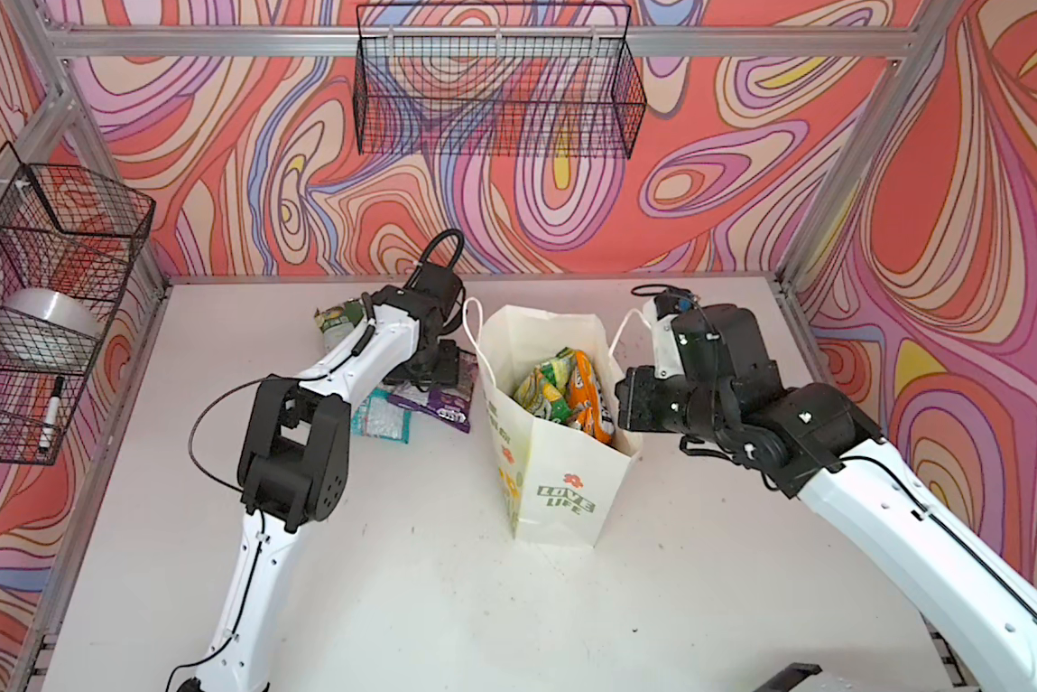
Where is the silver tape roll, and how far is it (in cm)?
(55, 313), 74.8 cm
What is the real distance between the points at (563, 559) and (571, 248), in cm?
58.4
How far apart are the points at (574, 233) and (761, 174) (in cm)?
32.5
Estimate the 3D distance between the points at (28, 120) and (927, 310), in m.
1.262
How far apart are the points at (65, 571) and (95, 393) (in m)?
0.275
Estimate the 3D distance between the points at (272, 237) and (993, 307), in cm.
106.9
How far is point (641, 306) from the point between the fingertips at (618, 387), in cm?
10.8
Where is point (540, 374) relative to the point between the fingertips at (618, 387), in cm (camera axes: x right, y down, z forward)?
-7.7, -1.0, 10.1
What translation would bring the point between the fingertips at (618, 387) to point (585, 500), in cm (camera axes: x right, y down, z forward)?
-3.1, 14.1, 3.8
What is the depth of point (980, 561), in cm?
43.8
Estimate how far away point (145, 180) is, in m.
1.100
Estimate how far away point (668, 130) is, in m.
1.046
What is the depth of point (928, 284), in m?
0.918
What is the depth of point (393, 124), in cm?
105.2
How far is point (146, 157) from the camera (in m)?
1.074
